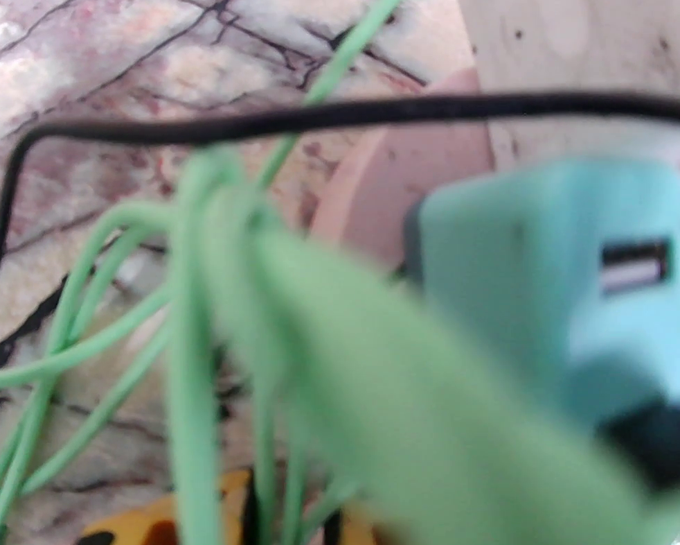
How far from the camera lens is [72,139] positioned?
0.094 meters

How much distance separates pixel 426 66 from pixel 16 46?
0.128 m

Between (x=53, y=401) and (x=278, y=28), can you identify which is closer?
(x=53, y=401)

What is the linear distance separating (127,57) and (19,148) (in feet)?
0.125

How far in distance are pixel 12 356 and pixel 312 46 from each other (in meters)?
0.116

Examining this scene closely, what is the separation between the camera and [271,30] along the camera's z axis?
0.398 feet

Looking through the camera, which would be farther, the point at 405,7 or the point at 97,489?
the point at 405,7

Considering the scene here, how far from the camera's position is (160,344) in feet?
0.315

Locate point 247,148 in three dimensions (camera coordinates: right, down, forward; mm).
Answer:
(-23, -31, 112)

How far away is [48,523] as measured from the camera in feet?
0.255

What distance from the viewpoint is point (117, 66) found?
10.2 cm

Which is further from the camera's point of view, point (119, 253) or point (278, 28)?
point (278, 28)

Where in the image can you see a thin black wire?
[1,249]

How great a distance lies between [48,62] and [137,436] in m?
0.099

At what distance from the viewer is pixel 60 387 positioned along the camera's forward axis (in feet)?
0.281

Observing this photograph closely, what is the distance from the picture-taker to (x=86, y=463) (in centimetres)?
8.5

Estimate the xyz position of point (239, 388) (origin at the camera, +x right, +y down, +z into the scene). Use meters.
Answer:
(-0.022, 0.026, 0.101)

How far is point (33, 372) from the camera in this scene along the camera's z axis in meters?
0.082
